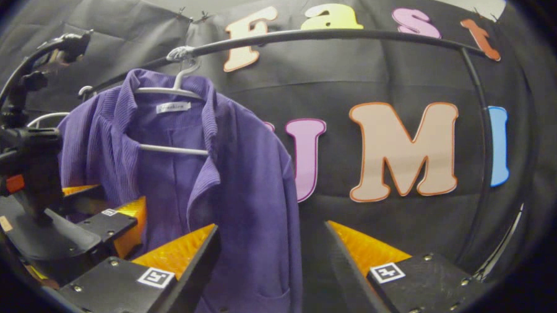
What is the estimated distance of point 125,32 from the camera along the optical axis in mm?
465

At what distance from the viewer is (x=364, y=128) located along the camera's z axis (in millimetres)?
478

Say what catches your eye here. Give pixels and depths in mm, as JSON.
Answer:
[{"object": "rail", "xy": [341, 34], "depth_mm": 207}]

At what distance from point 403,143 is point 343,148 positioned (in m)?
0.174

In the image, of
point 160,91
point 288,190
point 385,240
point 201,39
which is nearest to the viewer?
point 160,91

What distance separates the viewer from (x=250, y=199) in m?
0.283

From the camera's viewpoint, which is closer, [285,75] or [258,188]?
[258,188]

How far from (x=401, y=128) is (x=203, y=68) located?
78.4 centimetres

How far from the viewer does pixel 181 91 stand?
9.60 inches

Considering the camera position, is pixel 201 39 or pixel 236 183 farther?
pixel 201 39

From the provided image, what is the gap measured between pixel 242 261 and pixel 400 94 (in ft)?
1.946

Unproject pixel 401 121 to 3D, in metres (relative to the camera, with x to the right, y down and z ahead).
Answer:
(0.343, -0.103, 0.461)

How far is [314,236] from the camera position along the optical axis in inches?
21.05

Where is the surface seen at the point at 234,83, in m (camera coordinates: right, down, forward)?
(-0.157, -0.298, 0.657)

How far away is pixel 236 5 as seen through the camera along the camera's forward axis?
0.796 m

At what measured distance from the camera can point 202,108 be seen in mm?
265

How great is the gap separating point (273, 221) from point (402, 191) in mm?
392

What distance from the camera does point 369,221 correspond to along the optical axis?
0.490 m
